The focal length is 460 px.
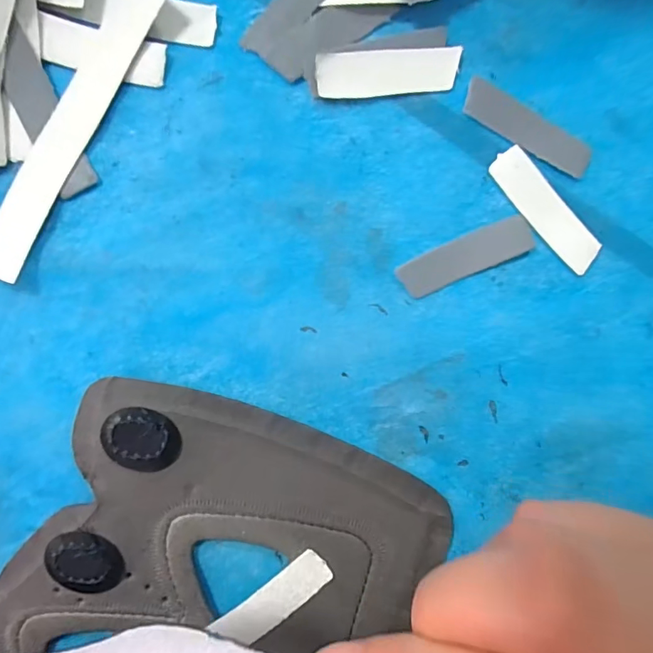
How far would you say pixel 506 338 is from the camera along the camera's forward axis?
155mm

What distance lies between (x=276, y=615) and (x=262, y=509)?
0.035 meters

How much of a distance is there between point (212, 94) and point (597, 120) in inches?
5.10

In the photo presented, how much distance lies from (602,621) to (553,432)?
86 millimetres

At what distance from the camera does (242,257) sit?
0.152 meters

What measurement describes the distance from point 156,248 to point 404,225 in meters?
0.082

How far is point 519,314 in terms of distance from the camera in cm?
15.7

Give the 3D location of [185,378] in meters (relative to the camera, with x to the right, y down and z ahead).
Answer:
(-0.047, 0.017, 0.154)

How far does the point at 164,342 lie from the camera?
153 millimetres

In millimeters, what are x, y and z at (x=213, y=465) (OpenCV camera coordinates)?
(-37, 46, 151)

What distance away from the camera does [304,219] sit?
0.153 meters

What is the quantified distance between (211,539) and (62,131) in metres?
0.139

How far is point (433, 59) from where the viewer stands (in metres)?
0.151

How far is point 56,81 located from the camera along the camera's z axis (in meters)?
0.146

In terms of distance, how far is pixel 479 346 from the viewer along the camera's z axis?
6.10 inches

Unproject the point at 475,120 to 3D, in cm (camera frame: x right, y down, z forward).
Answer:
(5.0, -6.9, 15.4)

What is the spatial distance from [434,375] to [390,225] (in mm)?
53

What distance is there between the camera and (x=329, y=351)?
0.151 metres
